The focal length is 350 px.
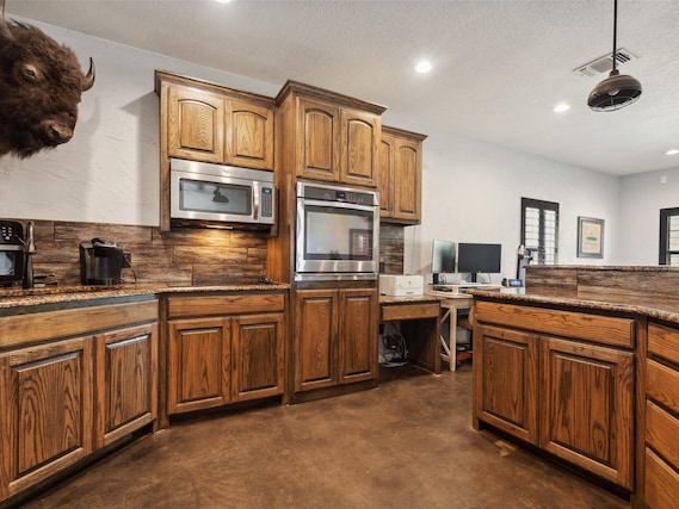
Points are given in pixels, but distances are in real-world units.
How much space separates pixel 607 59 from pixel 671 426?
2.78 m

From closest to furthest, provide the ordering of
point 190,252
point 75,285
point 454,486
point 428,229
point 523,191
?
point 454,486, point 75,285, point 190,252, point 428,229, point 523,191

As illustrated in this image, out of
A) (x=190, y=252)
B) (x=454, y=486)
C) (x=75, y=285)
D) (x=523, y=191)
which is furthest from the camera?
(x=523, y=191)

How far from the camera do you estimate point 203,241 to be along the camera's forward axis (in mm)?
3003

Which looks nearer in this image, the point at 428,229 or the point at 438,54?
the point at 438,54

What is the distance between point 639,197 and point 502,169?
10.8 ft

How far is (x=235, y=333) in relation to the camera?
256cm

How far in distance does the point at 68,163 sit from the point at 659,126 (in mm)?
6112

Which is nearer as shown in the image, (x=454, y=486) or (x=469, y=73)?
(x=454, y=486)

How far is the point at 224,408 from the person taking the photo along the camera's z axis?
262cm

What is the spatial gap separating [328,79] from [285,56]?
495 mm

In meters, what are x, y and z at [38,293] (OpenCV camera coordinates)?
(-1.62, 0.21, 1.92)

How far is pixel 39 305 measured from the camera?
1.69m

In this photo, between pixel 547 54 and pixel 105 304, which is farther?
pixel 547 54

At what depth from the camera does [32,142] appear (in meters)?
2.18

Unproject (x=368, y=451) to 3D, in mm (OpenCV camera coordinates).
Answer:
(173, 1185, 2119)

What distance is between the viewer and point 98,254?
7.65ft

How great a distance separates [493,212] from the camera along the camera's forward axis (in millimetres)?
4989

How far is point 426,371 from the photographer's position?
3670 millimetres

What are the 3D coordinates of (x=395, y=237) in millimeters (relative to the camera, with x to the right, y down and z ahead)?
(652, -193, 4082)

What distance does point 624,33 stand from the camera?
2499 millimetres

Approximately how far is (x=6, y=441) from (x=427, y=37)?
11.0 feet

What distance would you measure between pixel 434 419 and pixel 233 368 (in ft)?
4.93
